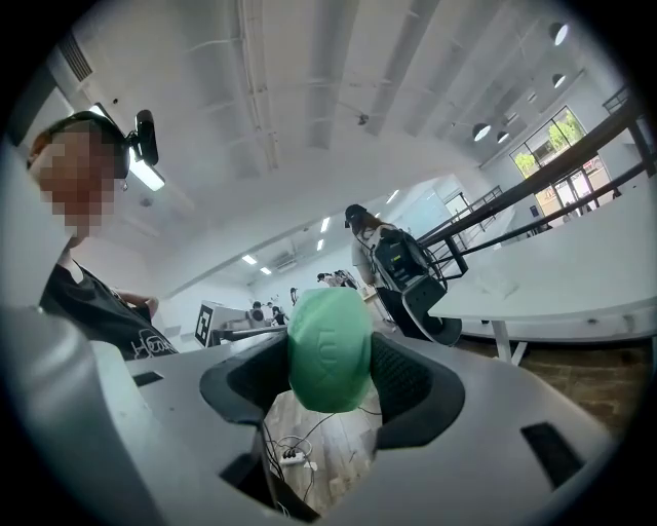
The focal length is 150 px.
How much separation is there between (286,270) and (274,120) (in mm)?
5649

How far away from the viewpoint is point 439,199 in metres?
4.994

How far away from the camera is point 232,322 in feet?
0.620

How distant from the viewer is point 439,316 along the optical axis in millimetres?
550

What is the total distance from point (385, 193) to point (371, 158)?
0.922m

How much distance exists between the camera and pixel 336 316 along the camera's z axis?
8.9cm

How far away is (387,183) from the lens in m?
3.160

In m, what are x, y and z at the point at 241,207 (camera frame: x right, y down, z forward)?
(-1.545, -0.956, 2.481)

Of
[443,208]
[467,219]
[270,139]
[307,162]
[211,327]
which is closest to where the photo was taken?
[211,327]

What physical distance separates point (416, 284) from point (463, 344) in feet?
3.301

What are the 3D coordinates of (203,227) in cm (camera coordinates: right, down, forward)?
(-223.1, -59.0, 231.1)

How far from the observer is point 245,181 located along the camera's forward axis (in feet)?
8.268

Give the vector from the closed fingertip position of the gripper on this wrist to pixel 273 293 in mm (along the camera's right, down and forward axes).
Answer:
(-2405, 1399, 6438)

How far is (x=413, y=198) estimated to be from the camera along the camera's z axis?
5893 mm

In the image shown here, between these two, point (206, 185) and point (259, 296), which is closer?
point (206, 185)

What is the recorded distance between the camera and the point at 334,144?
116.53 inches

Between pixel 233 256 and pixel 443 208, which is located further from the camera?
pixel 443 208

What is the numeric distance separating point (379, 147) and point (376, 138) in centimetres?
32.1

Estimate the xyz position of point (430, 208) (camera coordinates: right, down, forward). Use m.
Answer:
(4.057, -2.077, 5.317)

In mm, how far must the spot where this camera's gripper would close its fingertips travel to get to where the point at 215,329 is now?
158

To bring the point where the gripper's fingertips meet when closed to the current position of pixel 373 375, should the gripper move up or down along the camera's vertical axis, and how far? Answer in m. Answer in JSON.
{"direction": "down", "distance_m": 0.024}

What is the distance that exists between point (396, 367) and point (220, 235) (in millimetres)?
3038

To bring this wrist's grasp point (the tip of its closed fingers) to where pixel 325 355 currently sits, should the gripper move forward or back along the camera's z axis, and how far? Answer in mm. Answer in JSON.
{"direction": "back", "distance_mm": 24}

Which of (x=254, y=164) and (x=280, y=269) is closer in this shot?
(x=254, y=164)

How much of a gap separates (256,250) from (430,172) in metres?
4.851

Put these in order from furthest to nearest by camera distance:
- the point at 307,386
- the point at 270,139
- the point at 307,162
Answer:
the point at 307,162
the point at 270,139
the point at 307,386

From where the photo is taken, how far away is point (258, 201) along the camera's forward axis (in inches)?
100.39
